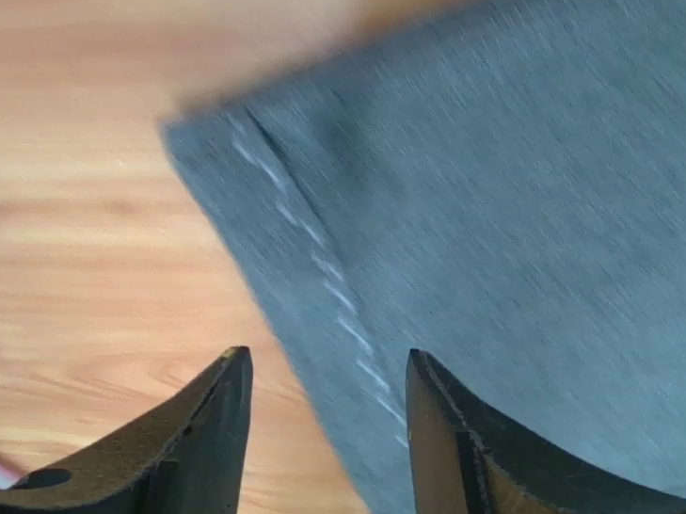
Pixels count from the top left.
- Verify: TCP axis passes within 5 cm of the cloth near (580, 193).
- nope
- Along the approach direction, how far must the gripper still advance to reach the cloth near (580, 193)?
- Approx. 0.077 m.
